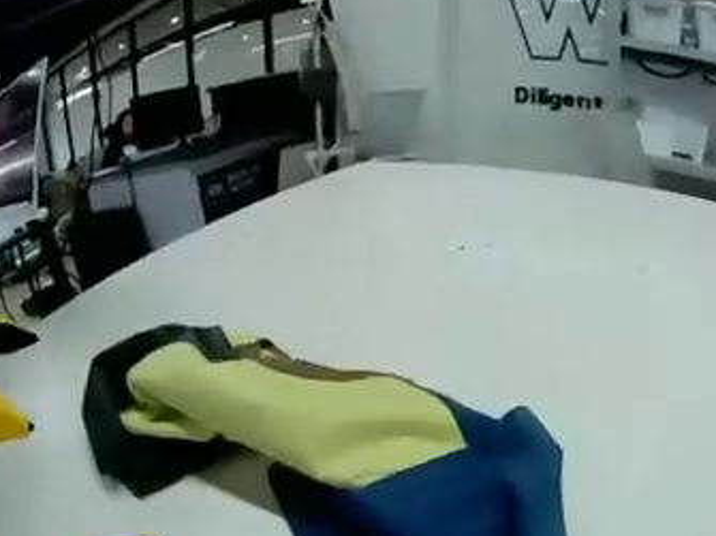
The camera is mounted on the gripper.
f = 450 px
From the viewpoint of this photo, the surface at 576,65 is 2202 mm away.
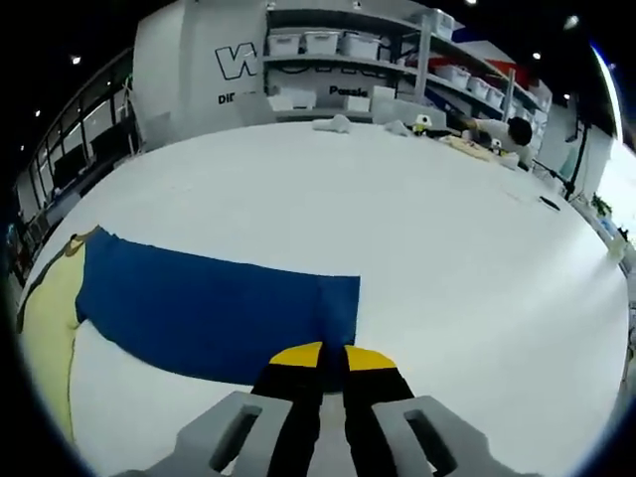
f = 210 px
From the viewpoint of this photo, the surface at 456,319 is 136 mm away.
